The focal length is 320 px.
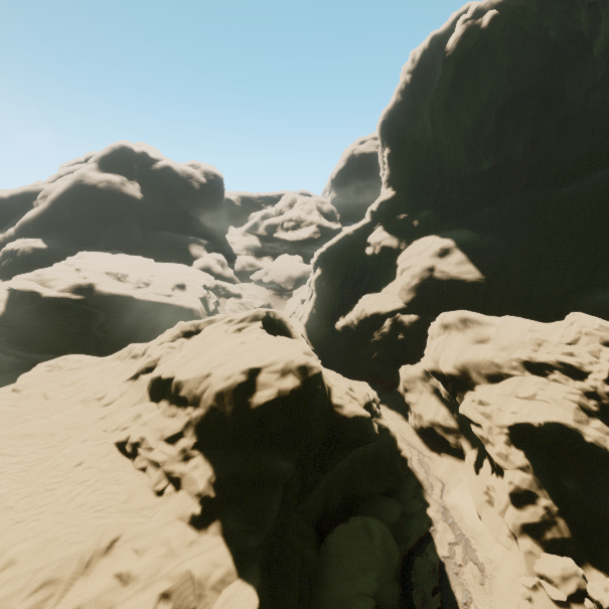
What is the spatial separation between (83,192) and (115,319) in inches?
1755

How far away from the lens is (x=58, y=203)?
6969 cm

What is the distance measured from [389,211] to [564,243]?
19.8 m

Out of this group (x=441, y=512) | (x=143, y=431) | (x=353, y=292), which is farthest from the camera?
(x=353, y=292)

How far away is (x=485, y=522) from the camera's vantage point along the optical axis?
17.7 meters

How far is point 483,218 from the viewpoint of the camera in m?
36.5

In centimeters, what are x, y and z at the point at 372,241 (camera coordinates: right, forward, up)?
(876, 4164, 812)

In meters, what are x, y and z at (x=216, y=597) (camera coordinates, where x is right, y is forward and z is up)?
(-2.55, 9.20, -8.50)

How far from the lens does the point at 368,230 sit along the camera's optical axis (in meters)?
45.2

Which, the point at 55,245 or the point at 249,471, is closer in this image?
the point at 249,471

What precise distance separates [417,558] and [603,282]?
27551 millimetres

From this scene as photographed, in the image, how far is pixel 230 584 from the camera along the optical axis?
374 inches

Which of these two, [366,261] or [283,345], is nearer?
[283,345]

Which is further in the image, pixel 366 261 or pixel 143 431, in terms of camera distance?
pixel 366 261

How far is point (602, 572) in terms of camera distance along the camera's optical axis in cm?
1430

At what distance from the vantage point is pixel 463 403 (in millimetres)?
20345

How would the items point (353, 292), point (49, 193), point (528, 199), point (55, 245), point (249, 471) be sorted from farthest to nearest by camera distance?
1. point (49, 193)
2. point (55, 245)
3. point (353, 292)
4. point (528, 199)
5. point (249, 471)

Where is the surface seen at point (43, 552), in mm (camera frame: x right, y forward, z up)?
(-7624, 9196, -7242)

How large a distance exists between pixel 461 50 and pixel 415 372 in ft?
111

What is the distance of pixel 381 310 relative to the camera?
1394 inches

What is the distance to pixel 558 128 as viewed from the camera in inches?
1327

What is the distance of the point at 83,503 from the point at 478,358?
72.6ft

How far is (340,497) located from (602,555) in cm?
1186
